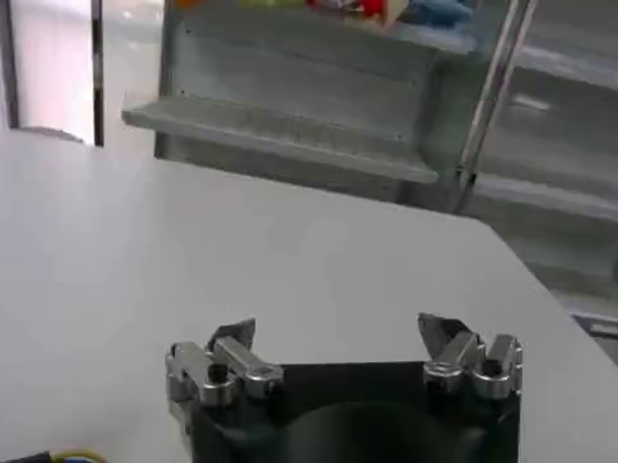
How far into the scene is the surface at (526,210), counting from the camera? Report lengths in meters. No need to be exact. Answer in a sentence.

I'd say 1.6 meters.

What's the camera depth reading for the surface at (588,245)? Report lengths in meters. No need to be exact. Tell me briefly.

Looks like 1.6 meters.

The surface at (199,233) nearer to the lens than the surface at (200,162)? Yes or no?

Yes

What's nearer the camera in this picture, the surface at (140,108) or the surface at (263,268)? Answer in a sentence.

The surface at (263,268) sits closer.

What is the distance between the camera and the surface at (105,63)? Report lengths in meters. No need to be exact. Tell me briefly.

Somewhere near 1.1 meters.

